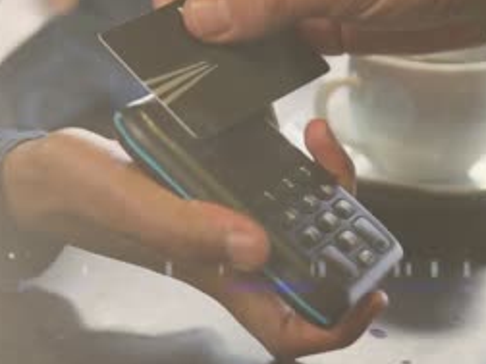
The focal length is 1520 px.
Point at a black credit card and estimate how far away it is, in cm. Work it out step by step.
Location: (209, 70)
Opposite edges: (101, 41), (323, 74)
Size in pixels = sqrt((323 - 101)^2 + (74 - 41)^2) = 224 px
True size: about 8.9 cm
Distance from the camera = focal length * true size / size in pixels = 1520 * 8.9 / 224 = 60.4 cm
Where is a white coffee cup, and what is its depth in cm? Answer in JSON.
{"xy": [423, 108], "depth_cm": 74.8}
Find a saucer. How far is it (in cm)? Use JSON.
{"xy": [483, 178], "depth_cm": 76.4}
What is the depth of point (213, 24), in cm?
61.3
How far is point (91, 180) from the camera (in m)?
0.646
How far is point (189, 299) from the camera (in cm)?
64.7
